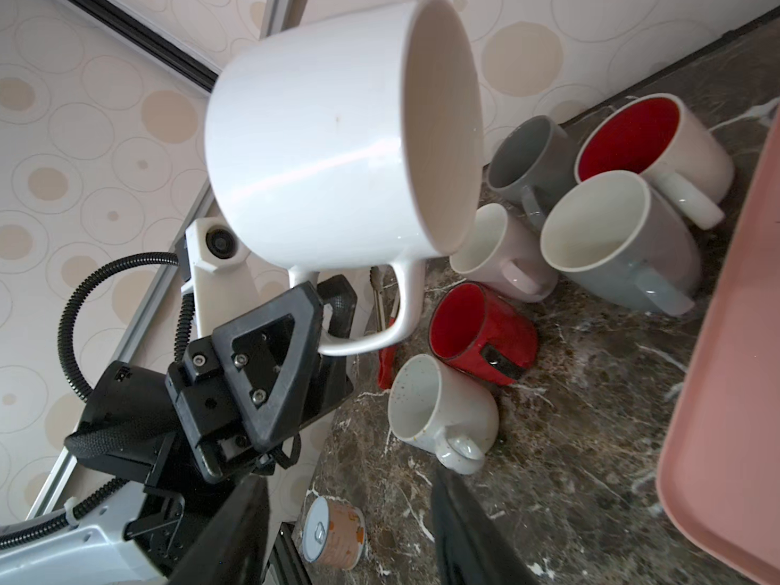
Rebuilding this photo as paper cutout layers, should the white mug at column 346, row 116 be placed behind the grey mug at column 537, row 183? No.
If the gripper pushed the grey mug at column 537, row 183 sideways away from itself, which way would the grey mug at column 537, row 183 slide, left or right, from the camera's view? Right.
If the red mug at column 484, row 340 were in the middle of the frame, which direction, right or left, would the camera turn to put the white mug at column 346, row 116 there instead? Left.
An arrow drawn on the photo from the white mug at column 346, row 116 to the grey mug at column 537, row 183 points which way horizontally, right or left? Right.
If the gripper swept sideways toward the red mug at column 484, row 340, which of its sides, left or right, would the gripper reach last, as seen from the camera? Right.
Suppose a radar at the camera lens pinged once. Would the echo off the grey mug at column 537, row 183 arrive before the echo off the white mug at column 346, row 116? No.
